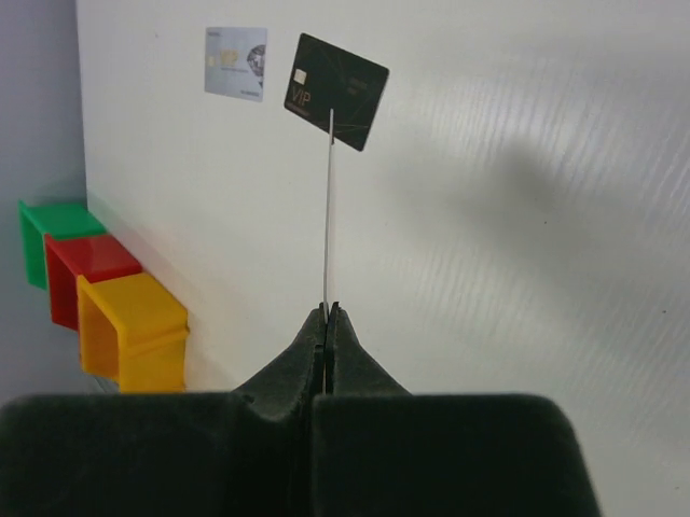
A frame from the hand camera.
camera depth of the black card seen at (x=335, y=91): 285 millimeters
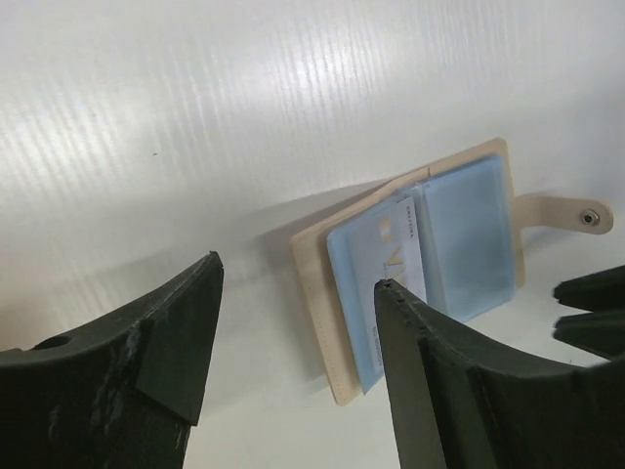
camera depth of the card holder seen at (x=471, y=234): 235 millimeters
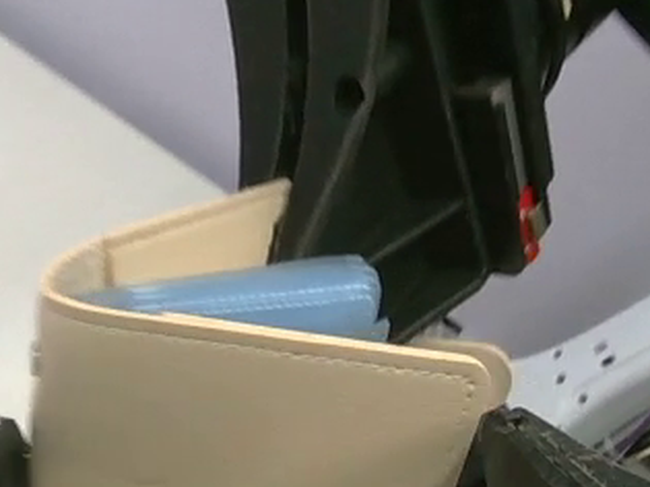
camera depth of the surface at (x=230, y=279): 148 millimeters
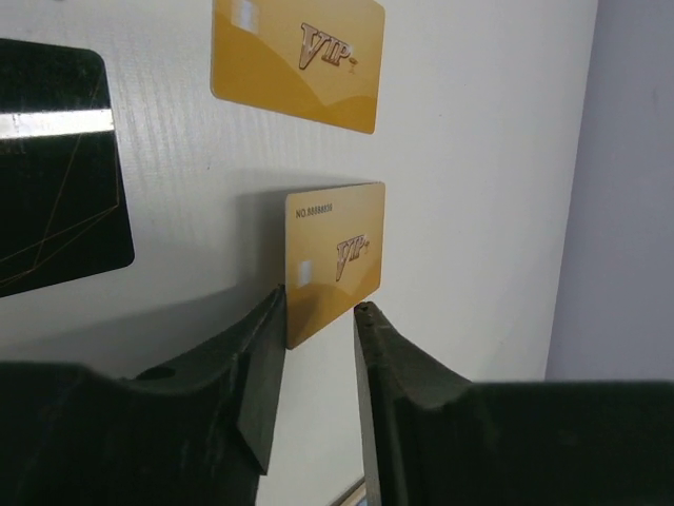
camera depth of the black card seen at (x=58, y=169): 94 millimeters
